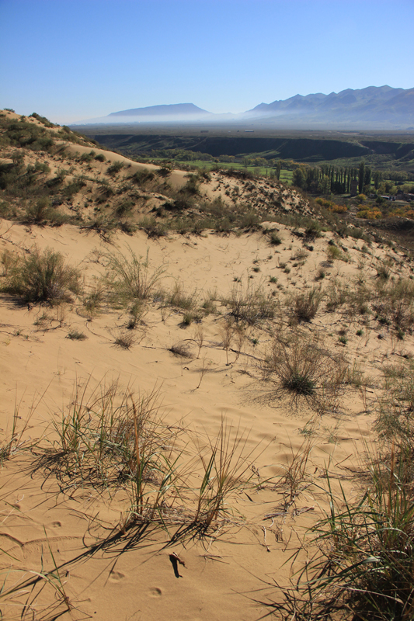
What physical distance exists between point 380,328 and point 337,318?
0.96 metres

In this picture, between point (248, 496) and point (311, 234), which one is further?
point (311, 234)

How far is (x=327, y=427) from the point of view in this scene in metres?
3.50

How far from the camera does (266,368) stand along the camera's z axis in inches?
191

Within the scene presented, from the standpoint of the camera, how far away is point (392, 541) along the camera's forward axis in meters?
1.61

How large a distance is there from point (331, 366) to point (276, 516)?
10.7 ft

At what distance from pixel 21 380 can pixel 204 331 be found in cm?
320

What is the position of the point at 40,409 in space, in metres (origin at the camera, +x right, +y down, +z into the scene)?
(-1.56, 0.93, 3.01)

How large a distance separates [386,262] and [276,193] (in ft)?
39.5

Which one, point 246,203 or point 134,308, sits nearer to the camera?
point 134,308

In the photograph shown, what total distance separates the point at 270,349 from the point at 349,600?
4054 millimetres

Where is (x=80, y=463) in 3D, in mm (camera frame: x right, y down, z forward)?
(-907, 1094, 2303)

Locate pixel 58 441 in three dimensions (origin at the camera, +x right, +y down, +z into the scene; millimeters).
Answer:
(-1186, 1046, 2568)

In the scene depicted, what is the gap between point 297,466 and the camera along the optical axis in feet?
8.38

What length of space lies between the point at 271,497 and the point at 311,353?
3.04 m

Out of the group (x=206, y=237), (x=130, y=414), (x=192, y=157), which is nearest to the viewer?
(x=130, y=414)

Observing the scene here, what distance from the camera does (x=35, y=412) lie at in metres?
2.94

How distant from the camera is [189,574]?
169 centimetres

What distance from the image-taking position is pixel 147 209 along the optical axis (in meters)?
15.3

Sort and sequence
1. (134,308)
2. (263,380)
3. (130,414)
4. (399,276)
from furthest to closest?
(399,276)
(134,308)
(263,380)
(130,414)

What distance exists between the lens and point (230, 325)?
6176 millimetres

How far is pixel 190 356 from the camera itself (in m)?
4.95
